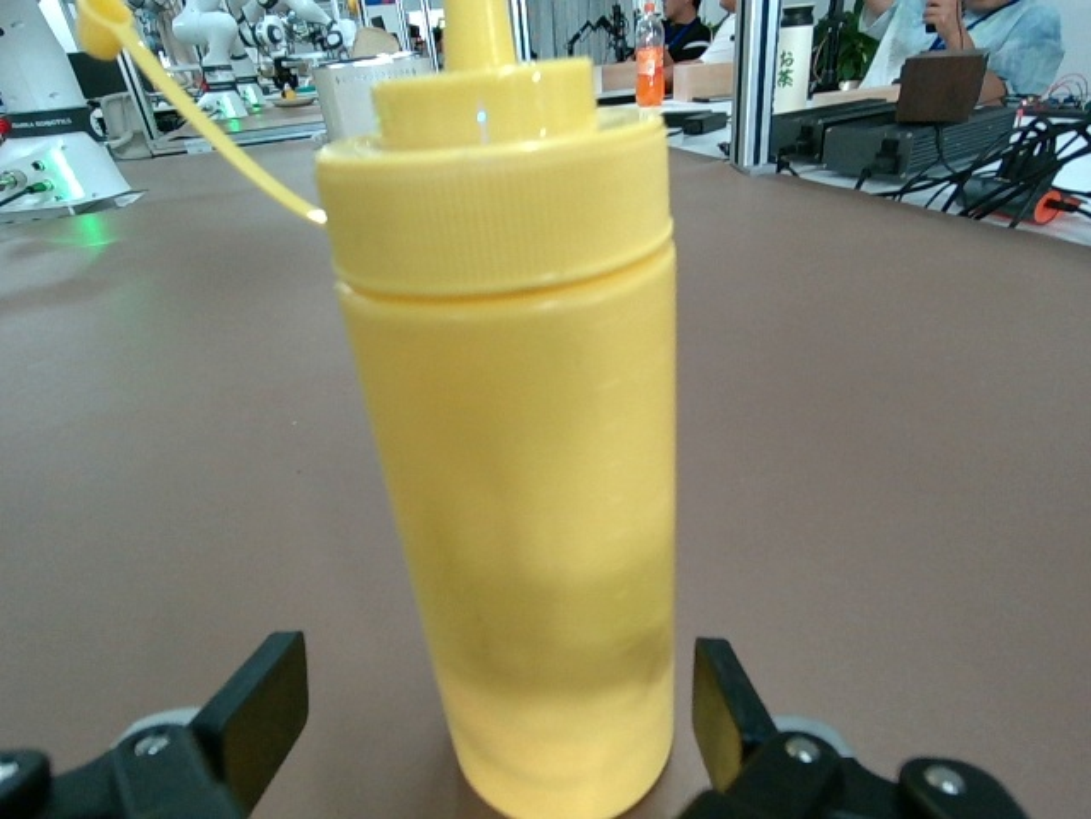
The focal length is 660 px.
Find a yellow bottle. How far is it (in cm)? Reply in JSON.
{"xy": [498, 226], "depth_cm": 9.2}
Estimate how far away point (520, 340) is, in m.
0.10
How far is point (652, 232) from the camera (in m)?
0.10
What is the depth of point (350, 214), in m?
0.10
